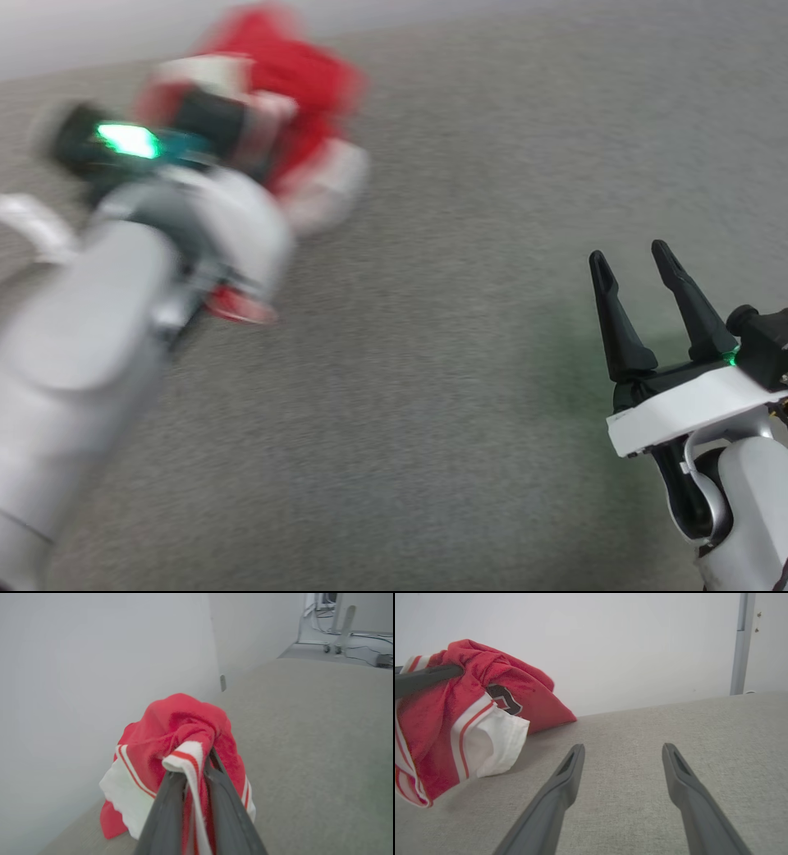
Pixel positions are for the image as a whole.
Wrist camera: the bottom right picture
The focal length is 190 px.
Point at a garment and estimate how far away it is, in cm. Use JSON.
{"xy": [449, 704], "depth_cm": 21.5}
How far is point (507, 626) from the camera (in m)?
0.501
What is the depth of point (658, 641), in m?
0.503
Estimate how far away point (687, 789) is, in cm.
7.4
